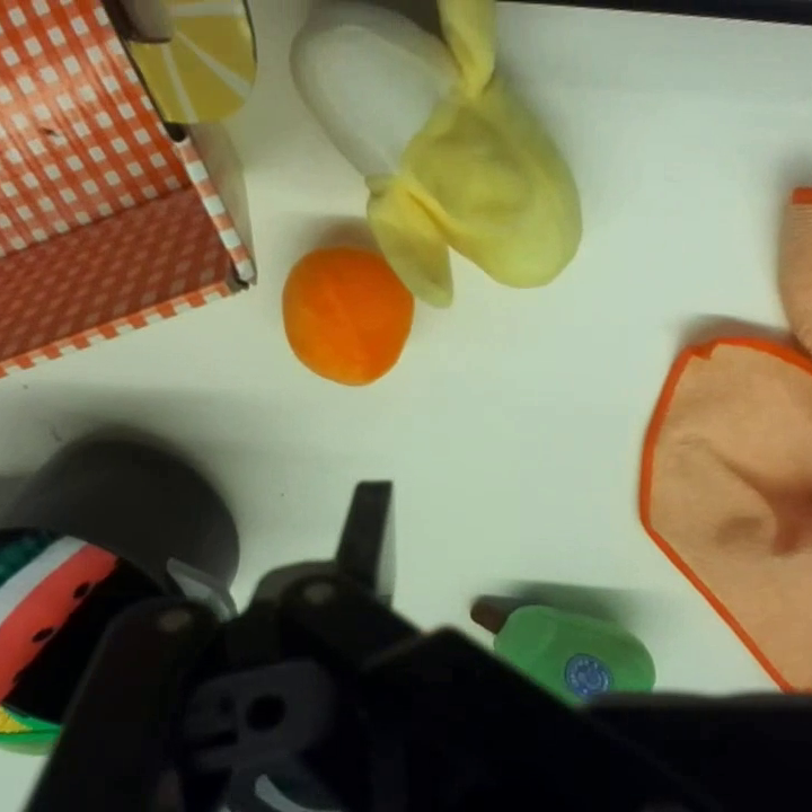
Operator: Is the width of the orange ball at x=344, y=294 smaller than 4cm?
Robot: no
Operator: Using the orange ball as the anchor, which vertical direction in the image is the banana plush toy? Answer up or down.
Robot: up
